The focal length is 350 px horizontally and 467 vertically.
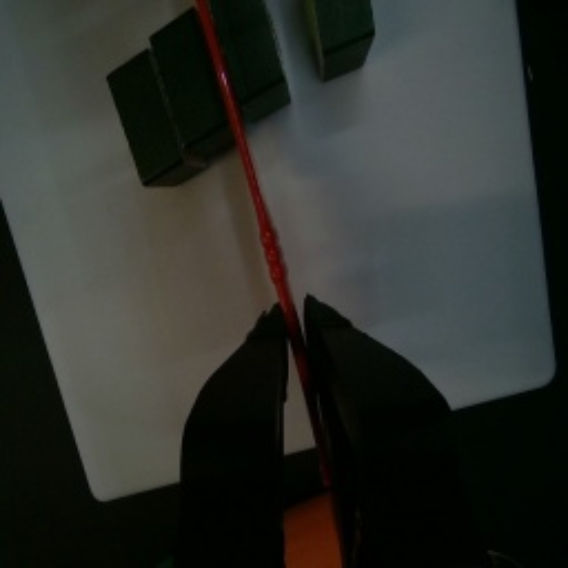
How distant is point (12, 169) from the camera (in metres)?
0.185

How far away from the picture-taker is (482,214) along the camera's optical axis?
0.166 m

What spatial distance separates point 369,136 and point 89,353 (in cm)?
17.6

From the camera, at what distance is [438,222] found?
0.553ft

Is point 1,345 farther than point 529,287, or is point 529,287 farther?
point 1,345

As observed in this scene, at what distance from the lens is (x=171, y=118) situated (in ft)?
0.436

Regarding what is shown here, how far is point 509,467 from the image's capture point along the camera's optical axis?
18.5 centimetres

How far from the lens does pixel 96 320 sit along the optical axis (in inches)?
7.60

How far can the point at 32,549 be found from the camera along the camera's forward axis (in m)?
0.225

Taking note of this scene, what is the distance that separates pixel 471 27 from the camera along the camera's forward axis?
15.5 cm

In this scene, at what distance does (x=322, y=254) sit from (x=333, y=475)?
87 mm

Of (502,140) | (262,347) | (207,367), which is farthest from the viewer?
(207,367)

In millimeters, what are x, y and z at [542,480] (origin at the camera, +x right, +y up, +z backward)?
(138, -79, -185)

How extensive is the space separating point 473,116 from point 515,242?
0.164ft

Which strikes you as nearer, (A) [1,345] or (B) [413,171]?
(B) [413,171]

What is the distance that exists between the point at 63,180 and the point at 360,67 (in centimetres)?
15.9

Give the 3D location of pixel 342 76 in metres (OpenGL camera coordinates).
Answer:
(0.027, 0.074, -0.163)

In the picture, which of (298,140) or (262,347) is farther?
(298,140)

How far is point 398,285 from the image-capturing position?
175 millimetres

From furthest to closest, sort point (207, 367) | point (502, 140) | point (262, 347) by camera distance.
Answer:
point (207, 367) > point (502, 140) > point (262, 347)

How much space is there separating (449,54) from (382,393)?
135 millimetres

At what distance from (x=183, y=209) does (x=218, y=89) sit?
63mm

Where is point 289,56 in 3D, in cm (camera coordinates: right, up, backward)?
(0.2, 8.1, -16.4)
